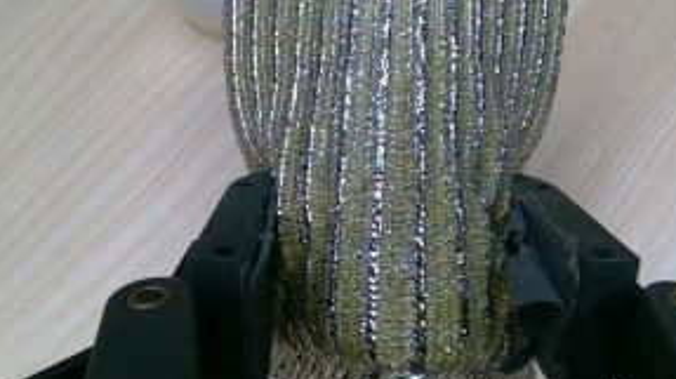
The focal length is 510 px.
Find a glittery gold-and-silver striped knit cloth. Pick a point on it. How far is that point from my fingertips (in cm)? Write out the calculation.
Where the fingertips would meet: pixel (387, 220), depth: about 11.4 cm
Glittery gold-and-silver striped knit cloth: pixel (396, 1), depth: about 8.3 cm
Forward = object depth - fingertip depth = 8.3 - 11.4 = -3.1 cm
Right of the fingertips: about -0.1 cm
Down from the fingertips: about -3.7 cm
Distance = sqrt(forward^2 + right^2 + down^2) = sqrt((-3.1)^2 + (-0.1)^2 + (-3.7)^2) = 4.8 cm
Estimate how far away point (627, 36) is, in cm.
19.2
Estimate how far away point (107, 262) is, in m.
0.18
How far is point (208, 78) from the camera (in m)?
0.21
